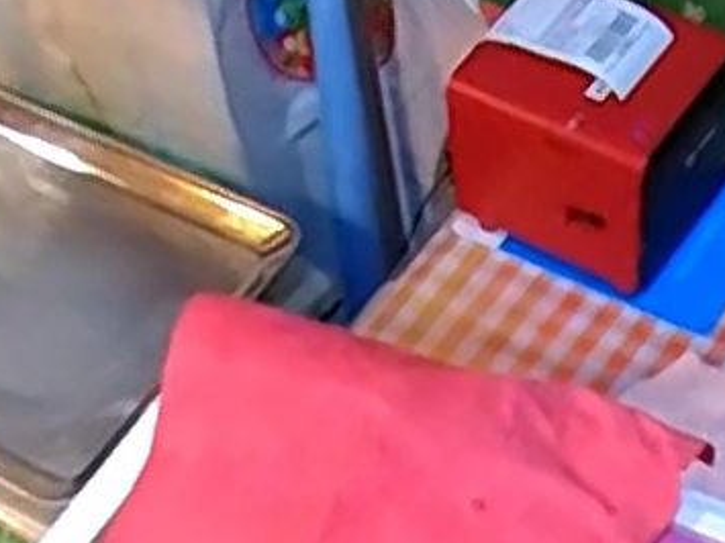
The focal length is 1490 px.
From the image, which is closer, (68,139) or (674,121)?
(674,121)

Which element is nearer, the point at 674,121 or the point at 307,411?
the point at 307,411

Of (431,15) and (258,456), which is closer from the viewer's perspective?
(258,456)

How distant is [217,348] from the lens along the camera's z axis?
656 mm

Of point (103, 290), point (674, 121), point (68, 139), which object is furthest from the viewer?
point (68, 139)

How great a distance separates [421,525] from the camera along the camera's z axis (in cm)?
59.1

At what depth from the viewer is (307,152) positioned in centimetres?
109.2

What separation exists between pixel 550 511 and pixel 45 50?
24.77 inches

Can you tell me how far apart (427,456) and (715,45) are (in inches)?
12.70

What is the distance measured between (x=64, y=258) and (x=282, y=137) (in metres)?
0.179

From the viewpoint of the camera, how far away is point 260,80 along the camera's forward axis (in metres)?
1.030

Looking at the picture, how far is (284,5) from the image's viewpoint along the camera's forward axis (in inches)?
39.28

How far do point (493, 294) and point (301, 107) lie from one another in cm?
26.8

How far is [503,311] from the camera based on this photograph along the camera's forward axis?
0.850 m

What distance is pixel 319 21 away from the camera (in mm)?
1011

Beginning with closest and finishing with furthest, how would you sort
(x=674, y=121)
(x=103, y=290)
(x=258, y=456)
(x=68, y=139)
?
(x=258, y=456) → (x=674, y=121) → (x=103, y=290) → (x=68, y=139)

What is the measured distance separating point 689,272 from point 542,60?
153mm

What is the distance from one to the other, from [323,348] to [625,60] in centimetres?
25.9

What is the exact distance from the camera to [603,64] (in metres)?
0.791

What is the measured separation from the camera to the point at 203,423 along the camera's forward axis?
0.640m

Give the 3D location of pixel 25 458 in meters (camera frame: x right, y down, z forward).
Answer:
(-0.209, 0.117, 0.953)

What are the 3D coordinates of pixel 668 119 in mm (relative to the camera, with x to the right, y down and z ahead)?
(163, -81, 782)

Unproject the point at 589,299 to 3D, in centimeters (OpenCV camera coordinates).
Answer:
(13.0, 1.6, 84.8)
